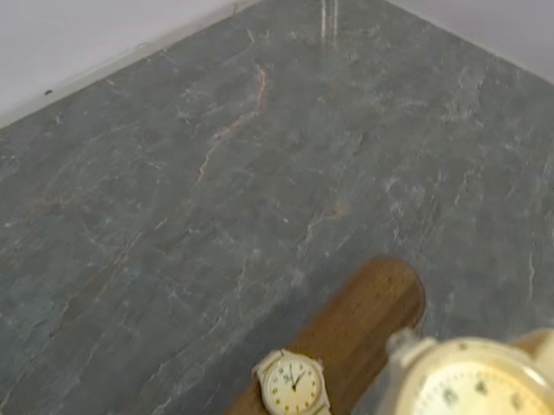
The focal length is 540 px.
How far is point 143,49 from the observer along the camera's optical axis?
26.00 inches

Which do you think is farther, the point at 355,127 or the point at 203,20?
the point at 203,20

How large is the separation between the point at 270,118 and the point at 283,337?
0.236 metres

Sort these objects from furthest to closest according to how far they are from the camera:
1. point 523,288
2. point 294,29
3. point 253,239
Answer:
point 294,29 → point 253,239 → point 523,288

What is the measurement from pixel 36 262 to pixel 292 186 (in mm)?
210

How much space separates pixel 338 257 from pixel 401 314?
0.424 ft

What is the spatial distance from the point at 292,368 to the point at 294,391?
12mm

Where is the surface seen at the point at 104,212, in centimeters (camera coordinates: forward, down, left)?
(50.2, 0.3, 14.1)

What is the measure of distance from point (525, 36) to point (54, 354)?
22.75 inches

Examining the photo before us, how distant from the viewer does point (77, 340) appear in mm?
426

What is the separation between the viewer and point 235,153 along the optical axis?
1.769 ft

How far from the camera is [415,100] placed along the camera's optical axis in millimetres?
577

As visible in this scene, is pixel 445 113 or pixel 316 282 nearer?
pixel 316 282

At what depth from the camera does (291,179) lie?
1.679 ft

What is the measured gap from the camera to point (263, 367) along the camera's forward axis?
0.974ft

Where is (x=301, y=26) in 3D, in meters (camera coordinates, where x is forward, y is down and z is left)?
(0.679, -0.212, -0.034)

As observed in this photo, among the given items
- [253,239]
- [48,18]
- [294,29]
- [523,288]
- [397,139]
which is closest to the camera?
[523,288]

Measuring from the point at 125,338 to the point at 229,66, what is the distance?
319 mm

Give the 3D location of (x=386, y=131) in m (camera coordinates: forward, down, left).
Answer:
(0.546, -0.073, -0.114)

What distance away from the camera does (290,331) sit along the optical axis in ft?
1.358

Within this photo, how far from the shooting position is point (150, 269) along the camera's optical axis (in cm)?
46.0

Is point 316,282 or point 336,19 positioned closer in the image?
point 316,282

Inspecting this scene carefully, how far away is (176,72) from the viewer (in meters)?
0.625
